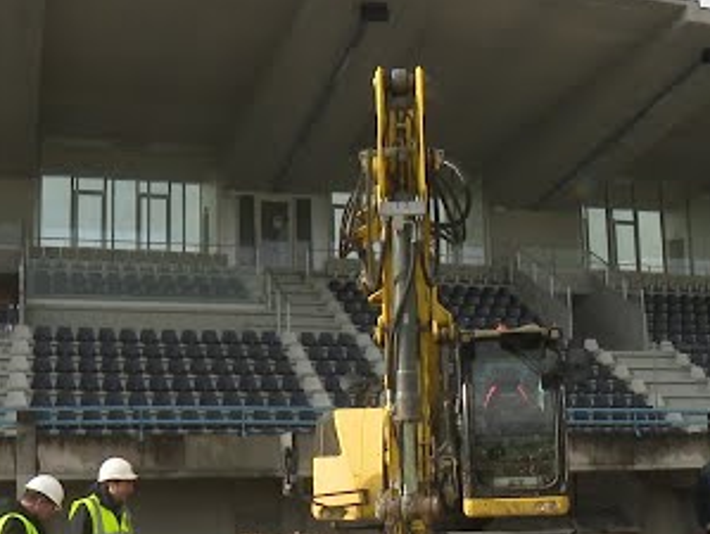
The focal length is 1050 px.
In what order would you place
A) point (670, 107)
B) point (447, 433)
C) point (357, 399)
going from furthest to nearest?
point (670, 107), point (357, 399), point (447, 433)

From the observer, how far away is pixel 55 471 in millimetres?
14684

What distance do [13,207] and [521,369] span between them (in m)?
17.8

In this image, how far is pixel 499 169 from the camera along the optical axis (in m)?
27.3

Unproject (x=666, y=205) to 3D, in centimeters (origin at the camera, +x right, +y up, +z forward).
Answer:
(873, 171, 2957)

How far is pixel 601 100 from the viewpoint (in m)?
23.4

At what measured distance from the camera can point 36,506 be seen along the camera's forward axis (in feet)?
20.8

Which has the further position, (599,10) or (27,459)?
(599,10)

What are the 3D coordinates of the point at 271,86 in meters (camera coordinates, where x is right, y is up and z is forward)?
(-1.71, 3.69, 22.12)

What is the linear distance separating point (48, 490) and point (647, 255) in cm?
2490

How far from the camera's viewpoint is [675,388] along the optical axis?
71.2 ft

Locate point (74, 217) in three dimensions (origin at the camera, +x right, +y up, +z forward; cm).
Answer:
(-662, 115, 2507)

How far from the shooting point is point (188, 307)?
75.8 ft

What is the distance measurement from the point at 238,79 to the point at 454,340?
1525cm

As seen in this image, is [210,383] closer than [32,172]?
Yes

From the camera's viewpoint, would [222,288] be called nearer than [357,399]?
No

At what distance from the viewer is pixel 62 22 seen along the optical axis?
20147 mm

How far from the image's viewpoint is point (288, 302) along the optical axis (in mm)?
23681

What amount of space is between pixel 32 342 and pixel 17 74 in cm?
520

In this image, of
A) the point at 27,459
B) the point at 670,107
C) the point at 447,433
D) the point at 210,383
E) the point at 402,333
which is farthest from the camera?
the point at 670,107

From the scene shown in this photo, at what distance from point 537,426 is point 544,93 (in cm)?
1525

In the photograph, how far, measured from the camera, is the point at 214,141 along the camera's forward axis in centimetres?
2575

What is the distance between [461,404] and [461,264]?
1757 cm
